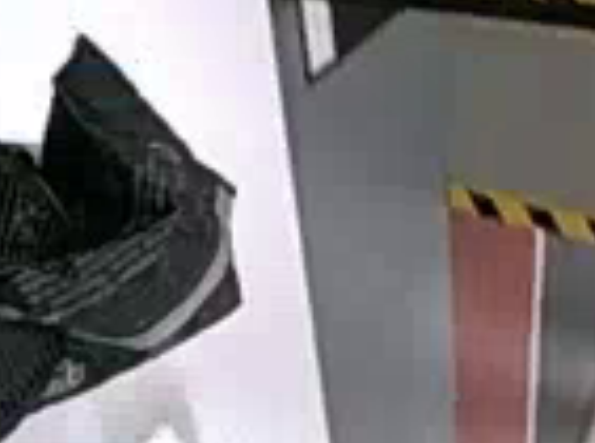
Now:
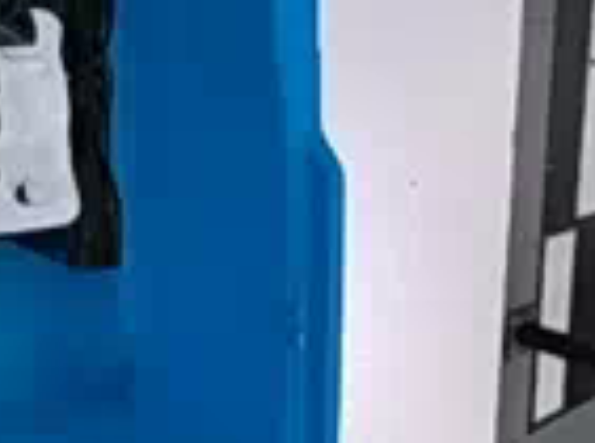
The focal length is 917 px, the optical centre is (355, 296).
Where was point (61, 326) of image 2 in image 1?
out of view
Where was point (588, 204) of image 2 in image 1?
out of view
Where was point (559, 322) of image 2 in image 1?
out of view
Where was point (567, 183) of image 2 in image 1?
out of view
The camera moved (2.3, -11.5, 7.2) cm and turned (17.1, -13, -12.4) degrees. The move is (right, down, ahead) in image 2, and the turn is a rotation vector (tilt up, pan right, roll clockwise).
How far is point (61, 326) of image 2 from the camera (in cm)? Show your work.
Same point in image 1: out of view, so can't triangulate
Depth by eye ≈ 29.1 cm
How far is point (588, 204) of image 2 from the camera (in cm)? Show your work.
Same point in image 1: out of view, so can't triangulate
Depth by eye ≈ 191.5 cm
